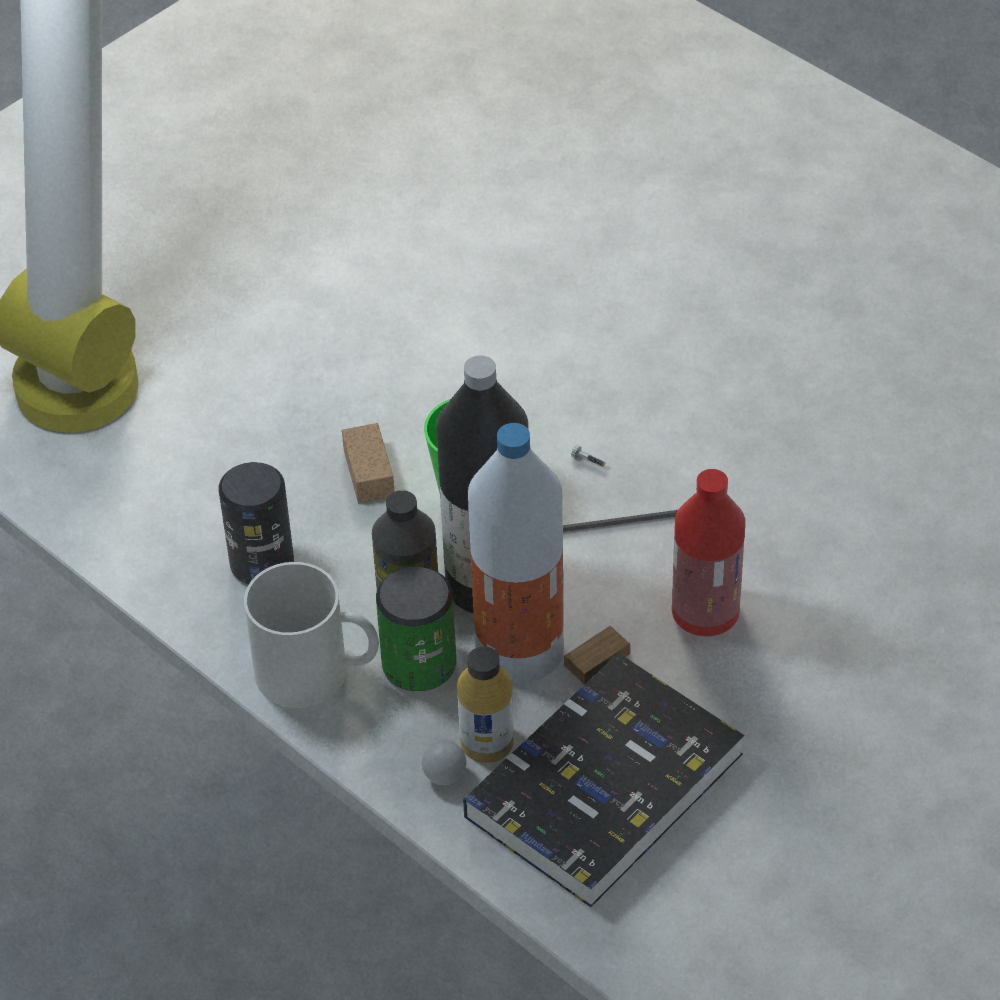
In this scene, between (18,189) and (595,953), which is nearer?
(595,953)

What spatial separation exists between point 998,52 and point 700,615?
92.41 inches

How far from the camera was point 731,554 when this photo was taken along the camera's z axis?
2.62 metres

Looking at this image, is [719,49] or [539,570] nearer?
[539,570]

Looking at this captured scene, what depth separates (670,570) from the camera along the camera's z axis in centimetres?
275.8

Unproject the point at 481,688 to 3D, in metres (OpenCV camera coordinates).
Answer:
(-0.017, 0.176, 2.530)

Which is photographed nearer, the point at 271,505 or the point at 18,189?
the point at 271,505

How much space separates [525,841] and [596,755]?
118mm

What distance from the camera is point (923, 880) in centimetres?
250.2

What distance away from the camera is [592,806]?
8.295 ft

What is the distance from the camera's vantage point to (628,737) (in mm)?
2580

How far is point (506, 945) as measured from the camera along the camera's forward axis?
11.640ft

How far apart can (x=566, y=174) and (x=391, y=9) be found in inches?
14.93

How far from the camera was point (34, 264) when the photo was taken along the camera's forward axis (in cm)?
279.3

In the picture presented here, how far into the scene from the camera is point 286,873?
3.63 metres

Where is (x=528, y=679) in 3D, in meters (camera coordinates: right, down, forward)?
(0.028, 0.176, 2.662)

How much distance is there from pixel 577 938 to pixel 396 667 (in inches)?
13.29
